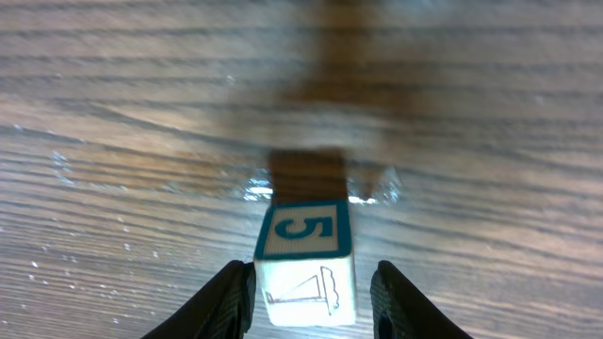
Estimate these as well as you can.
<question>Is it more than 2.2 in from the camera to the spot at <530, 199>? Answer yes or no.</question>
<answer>Yes.</answer>
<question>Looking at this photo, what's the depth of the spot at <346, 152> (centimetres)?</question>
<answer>The camera is 10.4 cm from the spot at <346, 152>.</answer>
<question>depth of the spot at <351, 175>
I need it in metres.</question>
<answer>About 0.108 m.</answer>
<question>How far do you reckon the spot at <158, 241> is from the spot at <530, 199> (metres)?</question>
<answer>That's roughly 0.145 m.</answer>
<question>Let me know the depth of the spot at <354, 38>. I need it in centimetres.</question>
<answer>About 8.7 cm from the camera.</answer>
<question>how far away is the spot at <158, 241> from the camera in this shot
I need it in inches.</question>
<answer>About 5.2 in.</answer>
